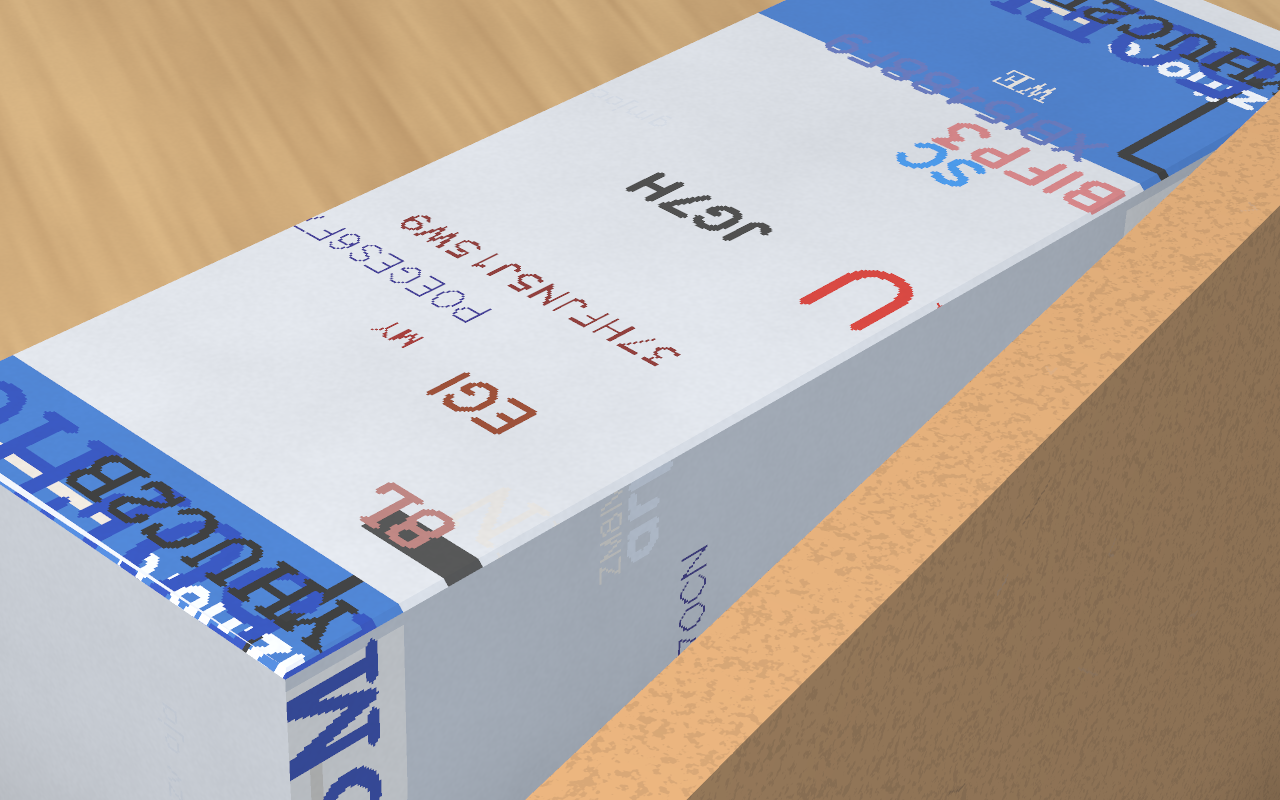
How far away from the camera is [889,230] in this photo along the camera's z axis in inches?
17.30

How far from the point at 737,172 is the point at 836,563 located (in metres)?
0.171

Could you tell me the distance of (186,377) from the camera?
1.330 feet

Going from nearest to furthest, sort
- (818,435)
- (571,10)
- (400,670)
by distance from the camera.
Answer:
(400,670)
(818,435)
(571,10)

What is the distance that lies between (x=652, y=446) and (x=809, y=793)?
0.117 metres

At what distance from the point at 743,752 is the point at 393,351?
0.506 feet

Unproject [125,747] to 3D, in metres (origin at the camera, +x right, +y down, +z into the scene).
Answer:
(-0.062, 0.042, 0.390)

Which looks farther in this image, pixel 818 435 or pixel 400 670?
pixel 818 435

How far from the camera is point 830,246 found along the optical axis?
0.436m

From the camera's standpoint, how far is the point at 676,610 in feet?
1.340

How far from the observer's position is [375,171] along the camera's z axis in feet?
1.922

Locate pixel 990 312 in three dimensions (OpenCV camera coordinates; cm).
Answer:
(4.7, -1.2, 43.5)

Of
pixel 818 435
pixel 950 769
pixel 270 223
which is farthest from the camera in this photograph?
pixel 270 223

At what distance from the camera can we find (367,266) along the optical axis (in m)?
0.429

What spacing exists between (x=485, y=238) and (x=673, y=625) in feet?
0.203

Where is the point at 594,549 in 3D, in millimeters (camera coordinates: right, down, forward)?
(-5, 18, 390)

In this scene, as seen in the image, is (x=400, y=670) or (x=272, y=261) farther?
(x=272, y=261)

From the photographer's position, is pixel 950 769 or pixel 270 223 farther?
pixel 270 223

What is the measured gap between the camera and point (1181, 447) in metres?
0.340

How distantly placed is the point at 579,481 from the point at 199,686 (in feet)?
0.170

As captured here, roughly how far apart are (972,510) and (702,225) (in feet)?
0.495

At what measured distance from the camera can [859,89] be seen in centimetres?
47.3

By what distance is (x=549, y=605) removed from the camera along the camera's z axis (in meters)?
0.388
